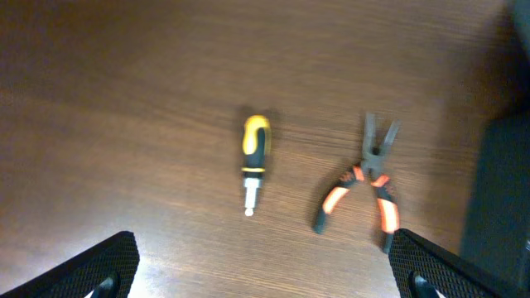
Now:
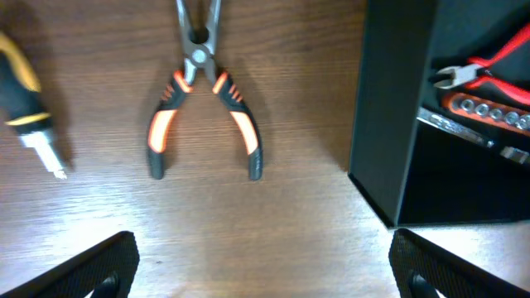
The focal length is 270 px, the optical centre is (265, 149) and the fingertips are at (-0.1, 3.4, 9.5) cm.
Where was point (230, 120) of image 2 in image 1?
[375, 207]
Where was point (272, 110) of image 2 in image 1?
[405, 207]
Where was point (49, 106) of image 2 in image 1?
[266, 166]
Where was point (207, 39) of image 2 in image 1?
[378, 153]
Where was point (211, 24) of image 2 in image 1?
[383, 145]
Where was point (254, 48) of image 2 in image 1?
[401, 165]
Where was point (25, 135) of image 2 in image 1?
[248, 178]
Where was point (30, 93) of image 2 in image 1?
[263, 156]
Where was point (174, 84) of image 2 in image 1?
[354, 173]
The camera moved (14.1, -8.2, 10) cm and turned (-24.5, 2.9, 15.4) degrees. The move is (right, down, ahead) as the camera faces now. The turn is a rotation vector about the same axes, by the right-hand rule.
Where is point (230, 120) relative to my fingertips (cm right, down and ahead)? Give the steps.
Match in image 1: (375, 207)
Lens distortion: small
Corrected for the turn = (375, 207) rotated by (24.5, -2.9, -15.4) degrees = (357, 61)
Parallax in x = 357 − 230 = 127 px
Pixels from centre = 357 − 265 = 92 px
Depth = (focal length × move right − pixels from centre × move ahead) ÷ parallax = (270 × 14.1 − 92 × 10) ÷ 127 = (3807 − 920) ÷ 127 = 2887 ÷ 127 = 22.7 cm
Right of the camera = (x − centre x) × depth ÷ focal length = (230 − 265) × 22.7 ÷ 270 = -2.9 cm
Down from the camera = (y − centre y) × depth ÷ focal length = (120 − 149) × 22.7 ÷ 270 = -2.4 cm
Offset = (right, down, depth) − fingertips = (-2.9, -2.4, 22.7) − (-0.1, 3.4, 9.5) = (-2.8, -5.8, 13.2) cm
Would closing now pinch that exact spot? no
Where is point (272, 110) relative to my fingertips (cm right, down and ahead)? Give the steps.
Match in image 1: (405, 207)
Lens distortion: small
Corrected for the turn = (405, 207) rotated by (24.5, -2.9, -15.4) degrees = (387, 53)
Parallax in x = 387 − 272 = 115 px
Pixels from centre = 387 − 265 = 122 px
Depth = (focal length × move right − pixels from centre × move ahead) ÷ parallax = (270 × 14.1 − 122 × 10) ÷ 115 = (3807 − 1220) ÷ 115 = 2587 ÷ 115 = 22.5 cm
Right of the camera = (x − centre x) × depth ÷ focal length = (272 − 265) × 22.5 ÷ 270 = 0.6 cm
Down from the camera = (y − centre y) × depth ÷ focal length = (110 − 149) × 22.5 ÷ 270 = -3.2 cm
Offset = (right, down, depth) − fingertips = (0.6, -3.2, 22.5) − (-0.1, 3.4, 9.5) = (0.7, -6.6, 13.0) cm
Would closing now pinch that exact spot? no
